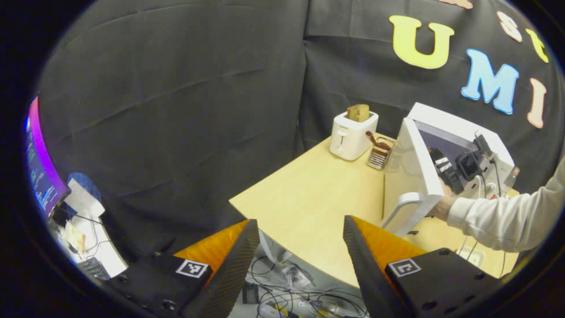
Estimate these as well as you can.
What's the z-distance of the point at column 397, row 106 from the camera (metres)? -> The distance from the camera to the point at column 397, row 106 is 0.807m.
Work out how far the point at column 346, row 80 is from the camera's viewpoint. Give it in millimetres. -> The estimated depth of the point at column 346, row 80 from the camera is 902mm.
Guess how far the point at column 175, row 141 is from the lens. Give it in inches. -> Relative to the camera, the point at column 175, row 141 sits at a depth of 26.3in.
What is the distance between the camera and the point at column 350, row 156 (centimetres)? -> Measured from the camera, the point at column 350, row 156 is 68.9cm away.
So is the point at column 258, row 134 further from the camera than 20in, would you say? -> yes
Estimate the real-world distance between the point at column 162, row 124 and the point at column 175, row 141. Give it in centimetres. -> The real-world distance between the point at column 162, row 124 and the point at column 175, row 141 is approximately 10.4cm.
